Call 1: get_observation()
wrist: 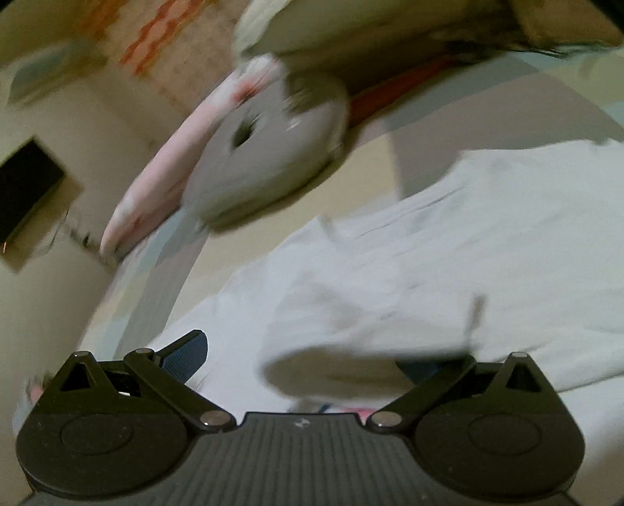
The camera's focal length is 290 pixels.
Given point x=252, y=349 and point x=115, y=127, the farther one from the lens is point x=115, y=127.
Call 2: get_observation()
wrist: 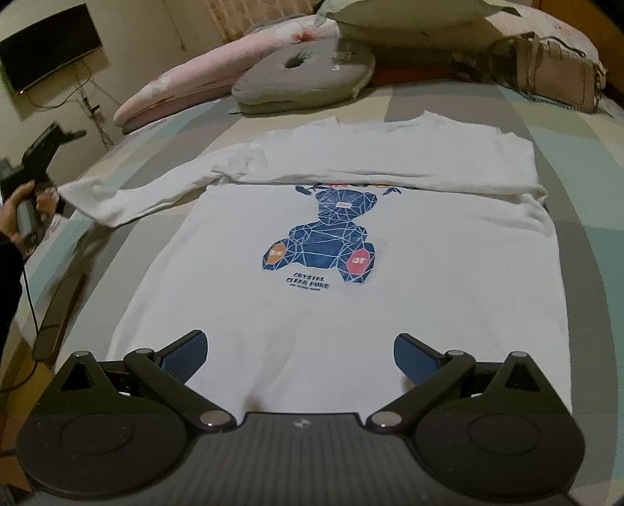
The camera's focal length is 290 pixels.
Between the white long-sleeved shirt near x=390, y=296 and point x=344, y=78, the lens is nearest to the white long-sleeved shirt near x=390, y=296.
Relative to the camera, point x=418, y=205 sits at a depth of 26 cm.
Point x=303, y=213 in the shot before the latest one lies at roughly 33 cm from the camera.
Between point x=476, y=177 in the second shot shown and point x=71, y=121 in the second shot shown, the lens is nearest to point x=476, y=177 in the second shot shown.
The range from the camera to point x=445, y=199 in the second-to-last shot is 19 cm.
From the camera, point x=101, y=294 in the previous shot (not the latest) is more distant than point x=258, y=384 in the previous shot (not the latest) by 130 cm.
